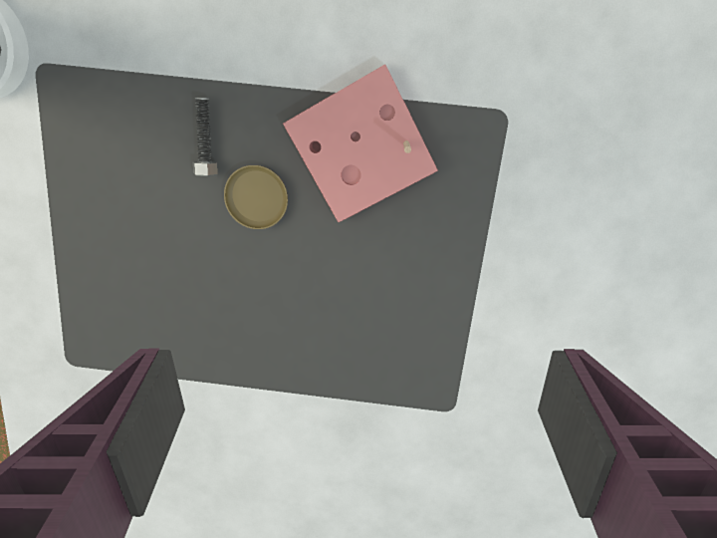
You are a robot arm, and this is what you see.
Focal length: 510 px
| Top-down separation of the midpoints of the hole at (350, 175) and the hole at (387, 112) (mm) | 58 |
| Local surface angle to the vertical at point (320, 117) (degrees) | 90 |
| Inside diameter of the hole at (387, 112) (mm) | 13 |
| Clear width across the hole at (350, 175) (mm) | 17 |
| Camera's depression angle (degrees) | 71 |
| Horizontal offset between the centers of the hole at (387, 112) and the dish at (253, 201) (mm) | 136 |
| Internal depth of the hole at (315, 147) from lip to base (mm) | 16 |
